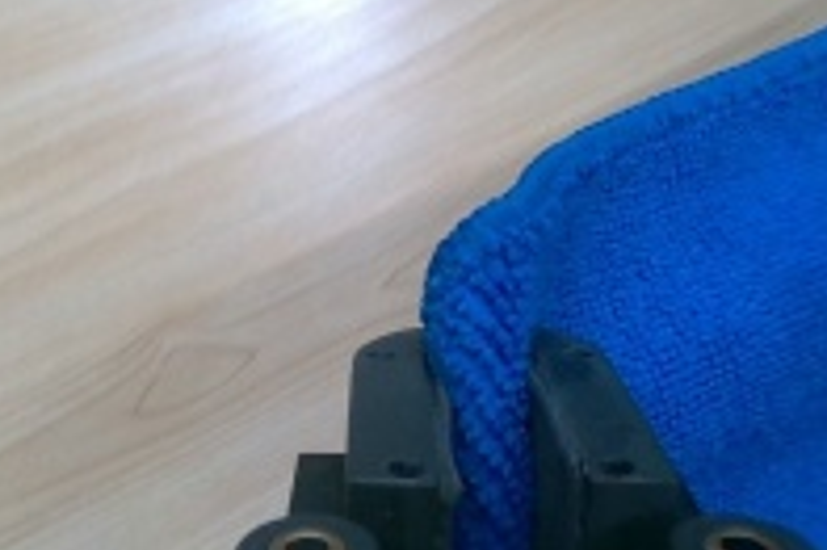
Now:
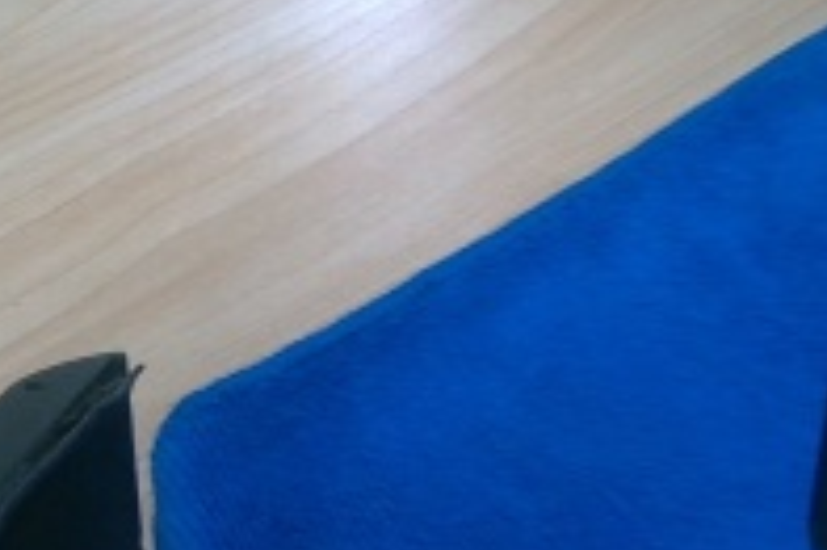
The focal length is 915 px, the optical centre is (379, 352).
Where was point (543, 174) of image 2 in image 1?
[453, 160]
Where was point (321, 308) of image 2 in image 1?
[254, 257]
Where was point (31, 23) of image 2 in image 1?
out of view
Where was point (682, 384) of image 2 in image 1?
hidden
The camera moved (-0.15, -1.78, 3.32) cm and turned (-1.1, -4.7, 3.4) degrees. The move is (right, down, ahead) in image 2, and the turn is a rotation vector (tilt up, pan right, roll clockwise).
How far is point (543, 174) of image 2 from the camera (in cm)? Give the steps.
Match in image 1: (453, 160)
Lens distortion: small
Corrected for the turn = (453, 160) rotated by (1.1, 4.7, -3.4) degrees = (517, 133)
Shift in y = 133 - 174 = -41 px
Pixels from centre = 133 - 352 = -219 px
Depth = (focal length · move down - pixels from centre · move ahead) / shift = (915 · (-1.78) - (-219) · 3.32) / (-41) = (-1628.7 - (-727.08)) / (-41) = -901.62 / (-41) = 22.0 cm
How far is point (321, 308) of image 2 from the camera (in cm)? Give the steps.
Match in image 1: (254, 257)
Lens distortion: small
Corrected for the turn = (254, 257) rotated by (1.1, 4.7, -3.4) degrees = (324, 245)
Shift in y = 245 - 308 = -63 px
Pixels from centre = 245 - 352 = -107 px
Depth = (focal length · move down - pixels from centre · move ahead) / shift = (915 · (-1.78) - (-107) · 3.32) / (-63) = (-1628.7 - (-355.24)) / (-63) = -1273.46 / (-63) = 20.2 cm
